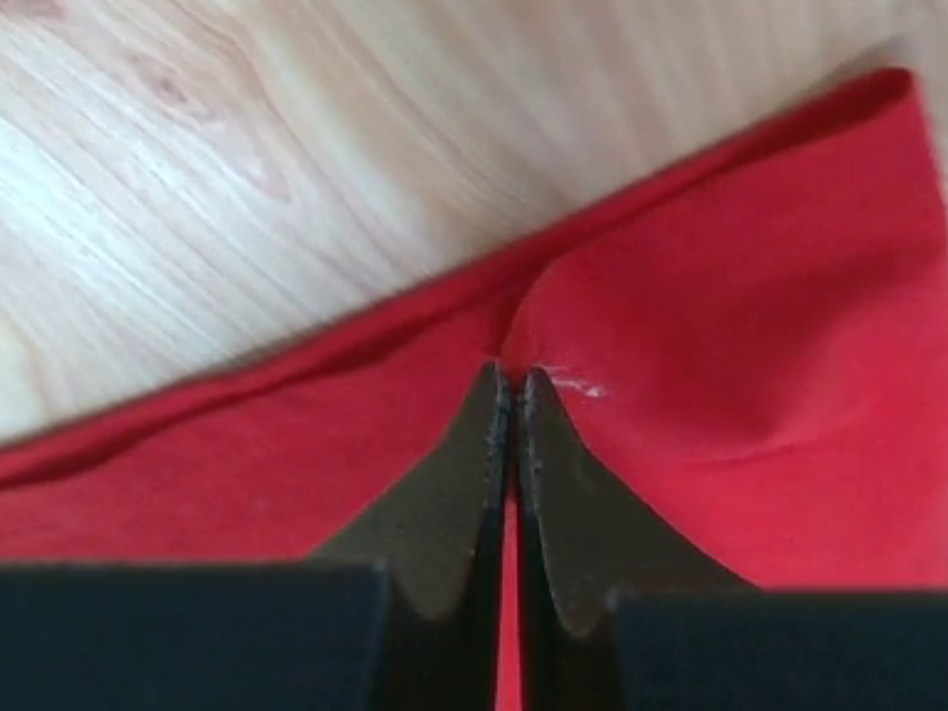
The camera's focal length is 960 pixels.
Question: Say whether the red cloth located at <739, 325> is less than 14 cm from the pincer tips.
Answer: Yep.

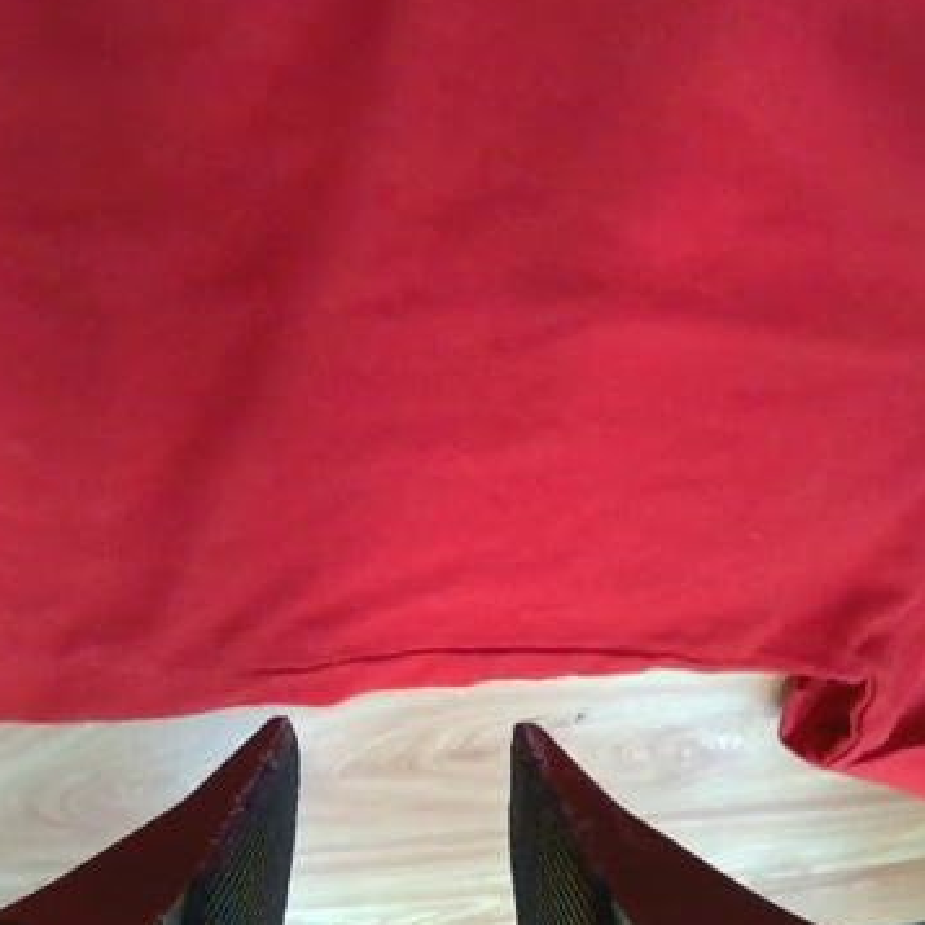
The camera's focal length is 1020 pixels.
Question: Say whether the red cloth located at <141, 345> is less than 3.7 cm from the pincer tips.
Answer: Nope.

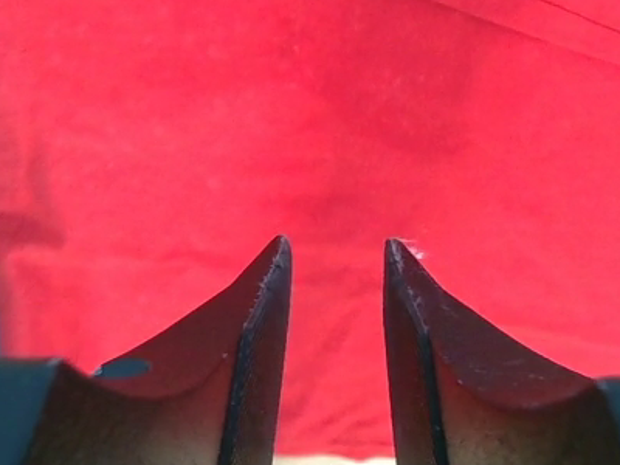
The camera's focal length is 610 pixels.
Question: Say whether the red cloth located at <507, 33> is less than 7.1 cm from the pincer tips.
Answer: Nope.

